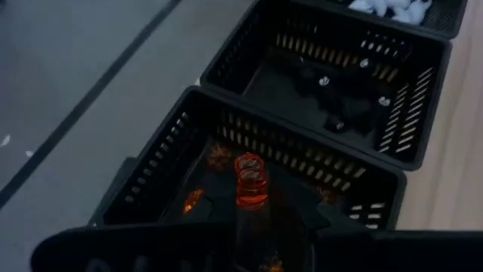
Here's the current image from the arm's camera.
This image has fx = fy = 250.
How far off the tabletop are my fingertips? ~8.5 cm
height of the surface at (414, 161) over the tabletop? ~4.9 cm
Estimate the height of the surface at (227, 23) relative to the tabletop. ~0.0 cm
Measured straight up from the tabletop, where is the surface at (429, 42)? ~4.8 cm
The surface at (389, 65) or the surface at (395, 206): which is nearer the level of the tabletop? the surface at (389, 65)
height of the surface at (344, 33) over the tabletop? ~3.3 cm
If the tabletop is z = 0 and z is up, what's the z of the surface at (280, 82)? ~0.0 cm
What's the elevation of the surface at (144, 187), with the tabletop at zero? ~3.4 cm
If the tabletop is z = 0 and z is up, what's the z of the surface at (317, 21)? ~3.7 cm
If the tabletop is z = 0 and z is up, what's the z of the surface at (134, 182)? ~4.5 cm
